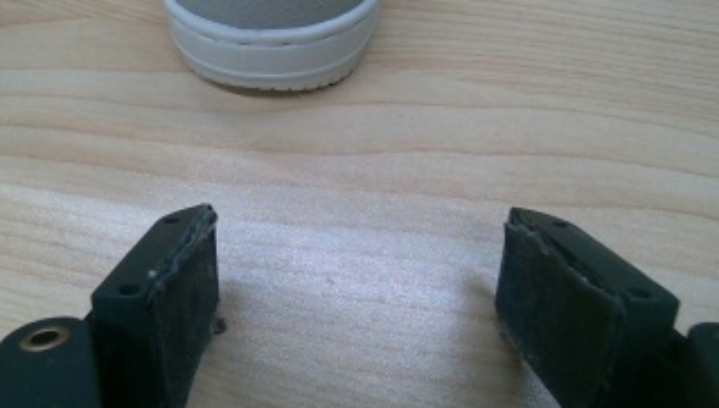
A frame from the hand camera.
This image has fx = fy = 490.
The spot at (544,201) — depth?
A. 12.4 centimetres B. 3.0 centimetres C. 6.1 centimetres D. 1.5 centimetres
A
Work out how far the spot at (654,296) is from the camera's viewpoint.
A. 12.4 centimetres B. 1.7 centimetres C. 6.3 centimetres D. 3.2 centimetres
C
If you measured from the camera, how much farther would the spot at (458,158) be than the spot at (451,357)?
A. 1.3 centimetres B. 2.7 centimetres C. 0.6 centimetres
B
Give me the range from the camera to the spot at (672,156).
A. 3.0 centimetres B. 13.5 centimetres C. 1.4 centimetres D. 6.3 centimetres
B
Give the depth of the spot at (551,298) relative to the camera.
A. 2.7 centimetres B. 7.8 centimetres C. 4.6 centimetres D. 13.1 centimetres
B
distance from camera to the spot at (542,46)?
A. 15.3 centimetres B. 22.7 centimetres
A
How far apart are the spot at (654,296) and the spot at (544,201) in real space, point to point?
A. 6.3 centimetres B. 12.1 centimetres
A
how far between the spot at (672,156) and the spot at (542,46)
A. 20.9 centimetres B. 12.8 centimetres C. 4.8 centimetres D. 7.8 centimetres
C
